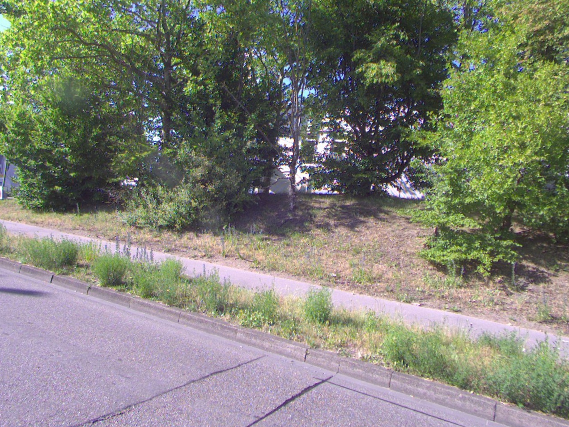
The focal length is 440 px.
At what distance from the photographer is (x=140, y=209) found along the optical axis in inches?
560

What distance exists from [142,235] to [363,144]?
8097 mm

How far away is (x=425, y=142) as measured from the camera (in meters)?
11.8

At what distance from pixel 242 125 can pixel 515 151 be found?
36.4 ft

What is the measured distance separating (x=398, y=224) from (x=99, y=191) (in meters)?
11.2

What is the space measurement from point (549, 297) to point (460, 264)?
1.90 metres

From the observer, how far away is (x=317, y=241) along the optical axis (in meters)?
12.3

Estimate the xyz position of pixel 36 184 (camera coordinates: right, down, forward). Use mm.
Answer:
(-9318, -1045, 16114)

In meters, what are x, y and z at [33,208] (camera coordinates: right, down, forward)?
(-9.82, -0.20, 16.78)

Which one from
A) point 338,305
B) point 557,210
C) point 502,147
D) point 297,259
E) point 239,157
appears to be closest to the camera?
point 338,305

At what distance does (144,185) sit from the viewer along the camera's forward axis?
51.5 feet

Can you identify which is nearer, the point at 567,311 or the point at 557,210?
the point at 567,311

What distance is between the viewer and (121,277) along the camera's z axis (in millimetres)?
7284

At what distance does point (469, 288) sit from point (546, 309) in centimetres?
166

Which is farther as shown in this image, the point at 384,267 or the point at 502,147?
the point at 384,267

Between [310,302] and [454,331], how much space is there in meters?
2.02

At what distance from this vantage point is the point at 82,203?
17.2m

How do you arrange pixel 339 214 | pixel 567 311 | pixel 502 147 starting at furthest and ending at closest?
pixel 339 214 > pixel 502 147 > pixel 567 311

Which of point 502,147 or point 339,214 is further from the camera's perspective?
point 339,214

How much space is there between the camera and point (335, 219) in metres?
13.6

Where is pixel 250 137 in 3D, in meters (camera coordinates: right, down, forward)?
(-1.24, -2.66, 16.09)

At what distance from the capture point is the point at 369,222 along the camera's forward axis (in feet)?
43.5

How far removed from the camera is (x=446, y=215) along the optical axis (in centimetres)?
1061
